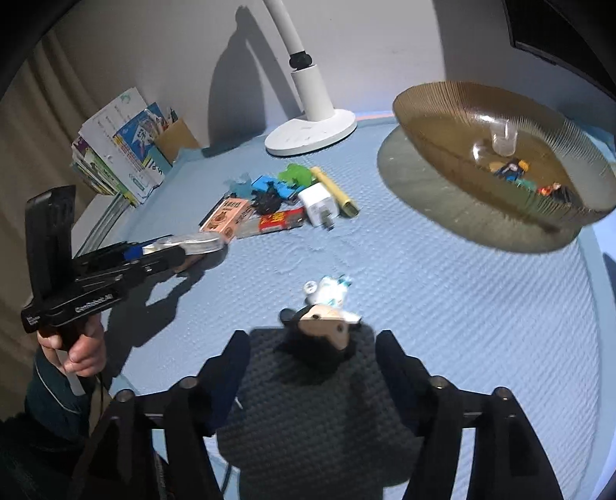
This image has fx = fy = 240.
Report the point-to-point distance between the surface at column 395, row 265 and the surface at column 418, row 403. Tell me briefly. About 0.12 m apart.
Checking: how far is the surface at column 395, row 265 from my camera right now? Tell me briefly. About 0.18 m from the camera.
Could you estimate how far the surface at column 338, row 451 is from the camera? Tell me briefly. The camera is 0.11 m from the surface at column 338, row 451.
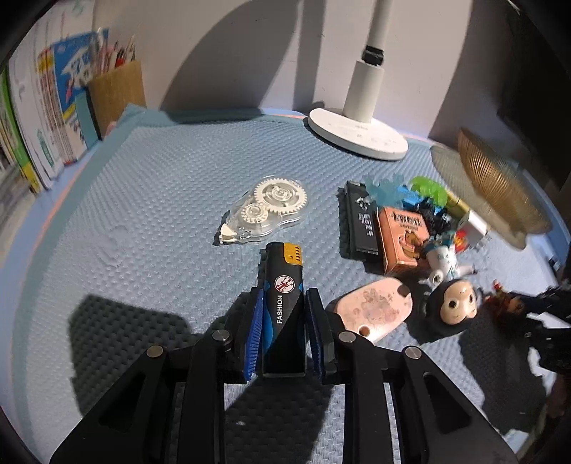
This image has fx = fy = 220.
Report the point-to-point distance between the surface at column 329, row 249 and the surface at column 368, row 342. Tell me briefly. About 0.09 m apart.
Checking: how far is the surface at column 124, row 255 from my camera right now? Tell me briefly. About 0.13 m from the camera.
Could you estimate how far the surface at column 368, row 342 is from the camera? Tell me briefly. The camera is 0.07 m from the surface at column 368, row 342.
